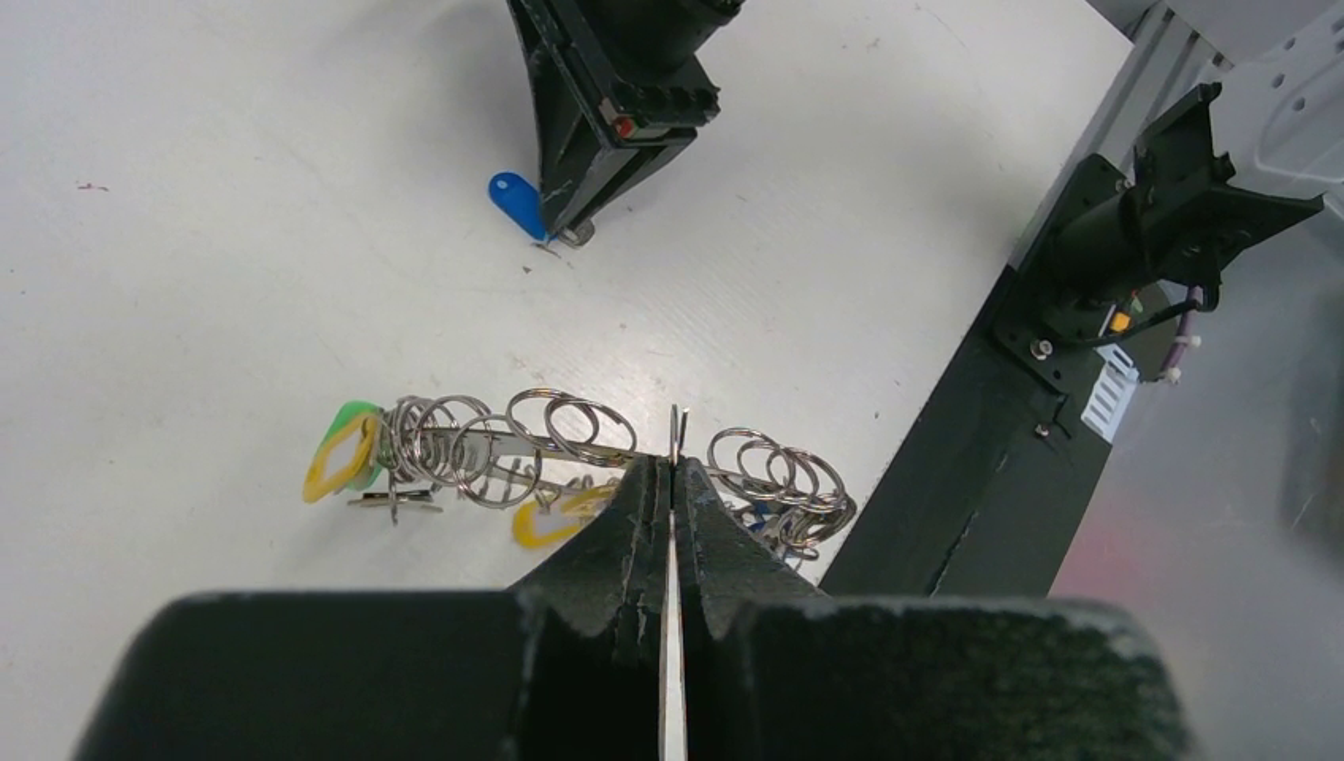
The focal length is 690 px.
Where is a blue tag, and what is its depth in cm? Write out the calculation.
Position in the image: (515, 197)
Edges: (494, 175), (544, 226)
Span in the image = sqrt((544 - 494)**2 + (226 - 175)**2) = 71 px
Real span ~ 4.0 cm
Distance from the camera = focal length * real span / span in the image = 690 * 4.0 / 71 = 38.9 cm
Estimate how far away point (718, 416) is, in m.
0.386
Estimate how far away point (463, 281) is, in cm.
37.2
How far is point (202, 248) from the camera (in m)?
0.338
